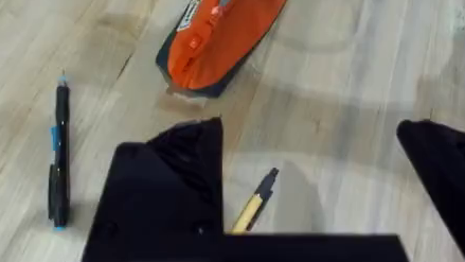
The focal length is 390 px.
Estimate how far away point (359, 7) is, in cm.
47.9
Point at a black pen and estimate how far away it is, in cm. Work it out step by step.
Location: (60, 154)
Edge pixels: (58, 81), (58, 228)
Span in the image = 228 - 81 = 147 px
True span ≈ 13.5 cm
Depth = focal length * true span / span in the image = 390 * 13.5 / 147 = 35.8 cm
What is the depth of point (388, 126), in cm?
42.7
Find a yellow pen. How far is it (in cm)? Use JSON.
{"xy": [252, 202], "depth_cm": 36.2}
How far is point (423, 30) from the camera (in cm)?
48.6
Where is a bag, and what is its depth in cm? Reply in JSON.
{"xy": [237, 0], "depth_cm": 34.0}
